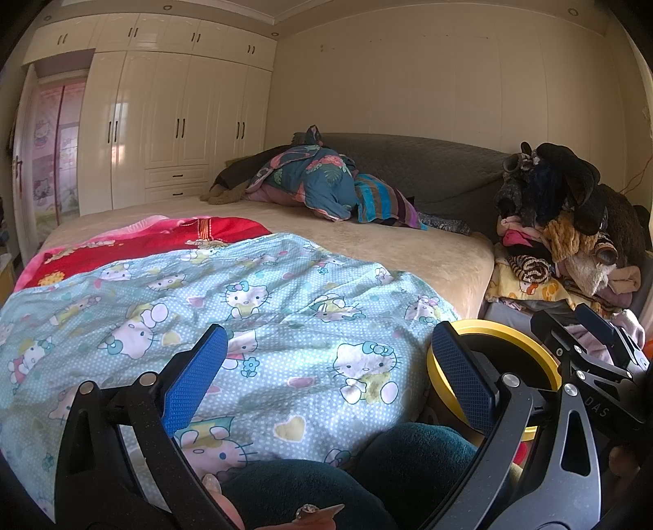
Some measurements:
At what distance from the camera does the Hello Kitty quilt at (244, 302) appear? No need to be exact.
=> 0.5 m
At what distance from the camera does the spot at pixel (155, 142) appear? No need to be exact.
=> 2.0 m
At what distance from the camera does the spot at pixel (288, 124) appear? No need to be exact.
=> 2.8 m
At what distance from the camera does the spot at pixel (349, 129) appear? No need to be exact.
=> 2.2 m
